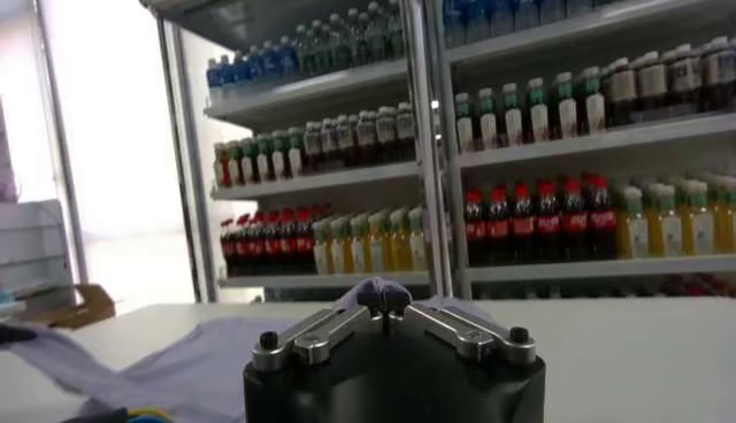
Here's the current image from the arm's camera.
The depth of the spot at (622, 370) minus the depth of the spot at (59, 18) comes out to -217 centimeters.
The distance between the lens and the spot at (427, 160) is 111 centimeters.
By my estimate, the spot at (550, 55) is 128 centimeters from the camera.
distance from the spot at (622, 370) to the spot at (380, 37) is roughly 122 centimeters
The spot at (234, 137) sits 213 centimeters from the camera.
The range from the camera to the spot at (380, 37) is 131 centimeters.
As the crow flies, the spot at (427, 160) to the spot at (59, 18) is 297 centimeters.
